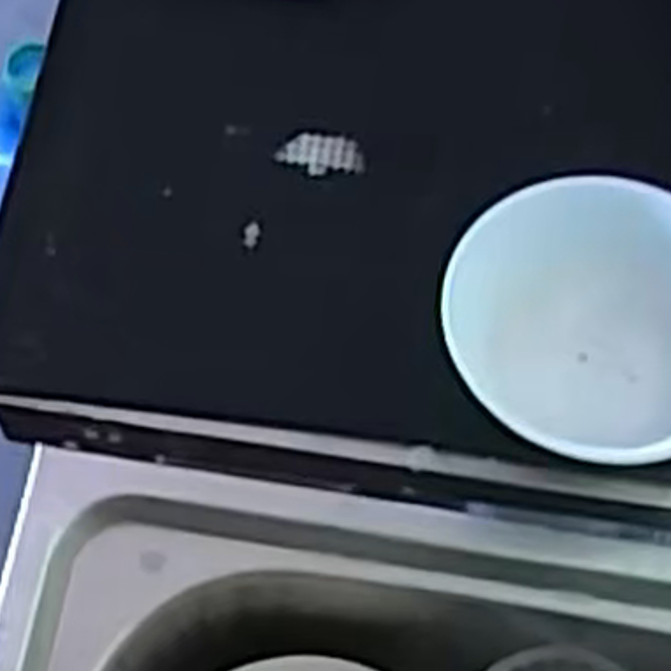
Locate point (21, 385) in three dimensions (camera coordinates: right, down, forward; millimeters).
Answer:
(-164, 27, 721)

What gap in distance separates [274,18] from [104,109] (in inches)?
4.63

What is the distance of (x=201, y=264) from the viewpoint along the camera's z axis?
768mm

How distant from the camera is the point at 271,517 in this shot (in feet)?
2.348

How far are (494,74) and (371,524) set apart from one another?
279mm

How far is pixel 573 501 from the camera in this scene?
2.356 feet

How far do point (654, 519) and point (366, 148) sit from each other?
0.266 m

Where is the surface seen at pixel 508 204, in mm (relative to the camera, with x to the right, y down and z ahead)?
(90, -67, 720)

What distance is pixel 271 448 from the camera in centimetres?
72.3

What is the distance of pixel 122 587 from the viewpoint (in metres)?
0.707

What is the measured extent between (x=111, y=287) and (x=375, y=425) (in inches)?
6.39

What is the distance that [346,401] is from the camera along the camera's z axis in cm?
72.9

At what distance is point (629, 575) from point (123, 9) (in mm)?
432

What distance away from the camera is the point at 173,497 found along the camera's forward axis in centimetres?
71.6

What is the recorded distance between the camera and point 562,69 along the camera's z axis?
81.4cm

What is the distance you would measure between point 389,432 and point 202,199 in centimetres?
17.4

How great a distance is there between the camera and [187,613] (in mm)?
730

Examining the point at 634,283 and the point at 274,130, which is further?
the point at 274,130

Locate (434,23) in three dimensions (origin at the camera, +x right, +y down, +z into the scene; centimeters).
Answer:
(5.8, -18.1, 82.5)

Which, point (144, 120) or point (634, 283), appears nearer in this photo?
point (634, 283)
